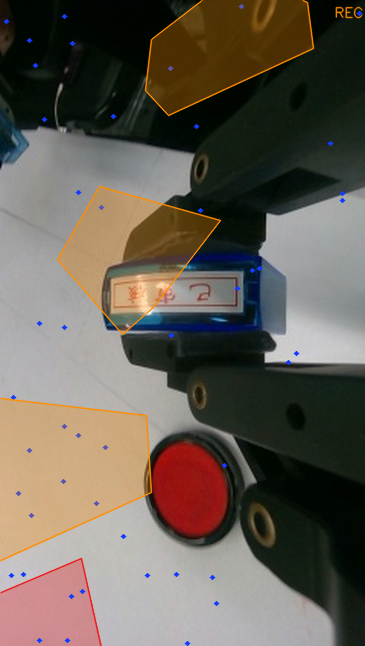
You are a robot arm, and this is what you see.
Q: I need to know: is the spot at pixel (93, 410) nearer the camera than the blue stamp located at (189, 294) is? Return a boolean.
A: False
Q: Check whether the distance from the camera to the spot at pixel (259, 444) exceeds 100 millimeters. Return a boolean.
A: False
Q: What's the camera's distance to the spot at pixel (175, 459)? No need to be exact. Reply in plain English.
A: The distance between the lens and the spot at pixel (175, 459) is 217 millimeters.
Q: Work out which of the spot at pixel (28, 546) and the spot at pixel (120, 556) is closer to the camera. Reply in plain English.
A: Between the spot at pixel (28, 546) and the spot at pixel (120, 556), the one more in the foreground is the spot at pixel (120, 556).
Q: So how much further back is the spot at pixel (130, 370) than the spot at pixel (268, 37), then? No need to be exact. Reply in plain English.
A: The depth gap between the spot at pixel (268, 37) and the farther spot at pixel (130, 370) is 201 millimeters.
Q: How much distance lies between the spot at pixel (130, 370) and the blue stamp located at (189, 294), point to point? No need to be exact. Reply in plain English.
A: The direct distance between the spot at pixel (130, 370) and the blue stamp located at (189, 294) works out to 186 millimeters.
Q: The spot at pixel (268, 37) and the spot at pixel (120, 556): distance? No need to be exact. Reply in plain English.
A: The actual distance between the spot at pixel (268, 37) and the spot at pixel (120, 556) is close to 297 millimeters.
